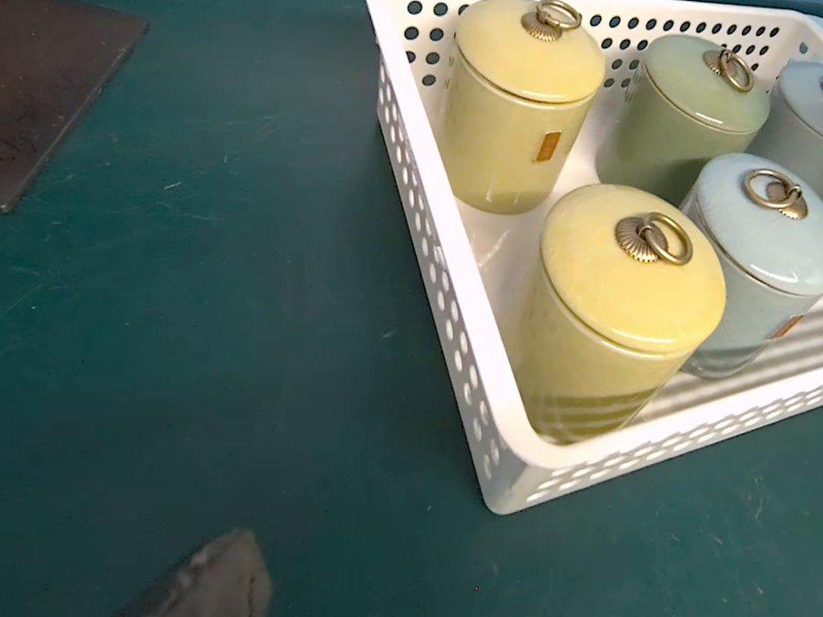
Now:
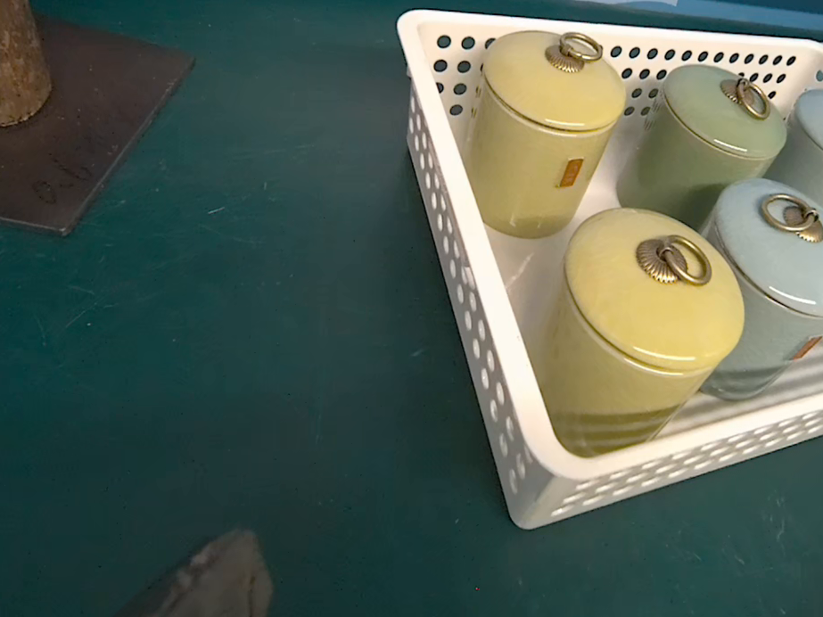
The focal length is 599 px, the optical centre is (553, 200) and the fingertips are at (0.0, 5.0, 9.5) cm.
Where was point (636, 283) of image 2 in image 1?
[614, 263]
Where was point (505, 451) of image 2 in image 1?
[479, 436]
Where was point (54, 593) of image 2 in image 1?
[0, 594]
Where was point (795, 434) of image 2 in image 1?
[775, 413]
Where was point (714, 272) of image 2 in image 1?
[695, 251]
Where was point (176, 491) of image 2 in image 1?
[132, 484]
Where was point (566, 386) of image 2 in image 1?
[543, 368]
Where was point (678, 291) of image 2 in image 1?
[657, 270]
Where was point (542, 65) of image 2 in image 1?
[518, 33]
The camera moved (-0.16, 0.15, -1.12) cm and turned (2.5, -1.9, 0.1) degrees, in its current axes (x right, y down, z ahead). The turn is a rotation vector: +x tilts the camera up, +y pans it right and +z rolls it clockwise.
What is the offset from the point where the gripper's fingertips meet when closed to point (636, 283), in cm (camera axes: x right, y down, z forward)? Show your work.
Match in image 1: (614, 263)
Lens distortion: small
Corrected for the turn = (614, 263) rotated by (-2.5, 1.9, -0.1) degrees = (635, 290)
Parallax in y = 290 - 283 = 7 px, too small to triangulate
Depth by eye ≈ 23.2 cm
Right of the camera ≈ 3.2 cm
Down from the camera ≈ 3.0 cm
From the fingertips = (right, down, depth) - fingertips = (3.2, 3.0, 23.2) - (0.0, 5.0, 9.5) = (3.2, -2.0, 13.7) cm
Between the fingers? no
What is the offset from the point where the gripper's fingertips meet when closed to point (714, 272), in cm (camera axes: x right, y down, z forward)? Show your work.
Match in image 1: (695, 251)
Lens distortion: small
Corrected for the turn = (695, 251) rotated by (-2.5, 1.9, -0.1) degrees = (717, 278)
Parallax in y = 278 - 272 = 6 px, too small to triangulate
Depth by eye ≈ 24.7 cm
Right of the camera ≈ 6.6 cm
Down from the camera ≈ 2.8 cm
From the fingertips = (right, down, depth) - fingertips = (6.6, 2.8, 24.7) - (0.0, 5.0, 9.5) = (6.6, -2.2, 15.2) cm
Between the fingers? no
